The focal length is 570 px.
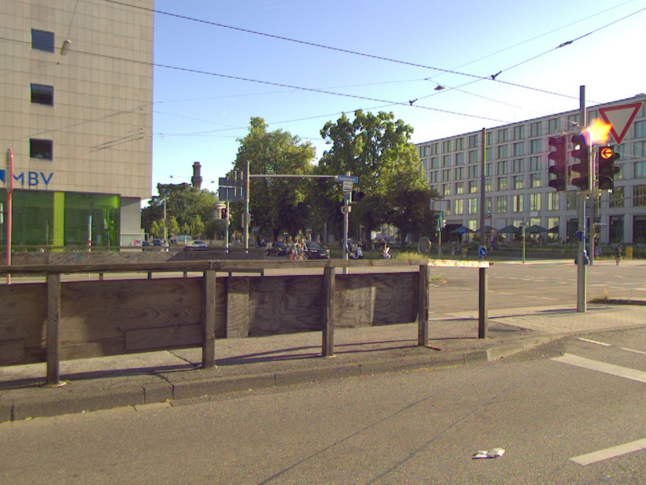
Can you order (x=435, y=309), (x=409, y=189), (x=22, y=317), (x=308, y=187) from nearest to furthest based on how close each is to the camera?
(x=22, y=317) < (x=435, y=309) < (x=409, y=189) < (x=308, y=187)

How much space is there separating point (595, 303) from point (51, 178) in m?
33.7

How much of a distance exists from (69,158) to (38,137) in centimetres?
428

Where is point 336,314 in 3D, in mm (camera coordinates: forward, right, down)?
(6672, 156, 815)

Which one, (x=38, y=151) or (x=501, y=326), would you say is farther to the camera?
(x=38, y=151)

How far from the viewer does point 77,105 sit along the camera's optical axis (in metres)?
36.7

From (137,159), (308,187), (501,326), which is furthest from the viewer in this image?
(308,187)

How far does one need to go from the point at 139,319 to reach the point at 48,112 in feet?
116

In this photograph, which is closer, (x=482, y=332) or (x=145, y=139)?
(x=482, y=332)

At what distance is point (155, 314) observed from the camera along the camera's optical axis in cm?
555

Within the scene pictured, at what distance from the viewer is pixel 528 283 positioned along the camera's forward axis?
1831 centimetres

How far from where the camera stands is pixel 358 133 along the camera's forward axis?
2513 inches

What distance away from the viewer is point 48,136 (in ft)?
118

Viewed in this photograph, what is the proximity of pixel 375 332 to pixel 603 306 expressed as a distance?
233 inches

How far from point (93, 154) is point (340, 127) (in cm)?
3297

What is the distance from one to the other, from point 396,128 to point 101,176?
3968cm

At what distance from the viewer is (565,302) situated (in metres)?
12.3

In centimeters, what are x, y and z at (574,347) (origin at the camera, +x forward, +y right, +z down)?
(768, 342, 137)

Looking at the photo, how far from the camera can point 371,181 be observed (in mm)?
62246

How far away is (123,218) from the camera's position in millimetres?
38641

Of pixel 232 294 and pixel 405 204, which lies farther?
pixel 405 204

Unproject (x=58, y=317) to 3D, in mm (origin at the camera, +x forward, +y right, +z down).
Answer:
(5093, -2372, 648)

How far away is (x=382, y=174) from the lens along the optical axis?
59.9m
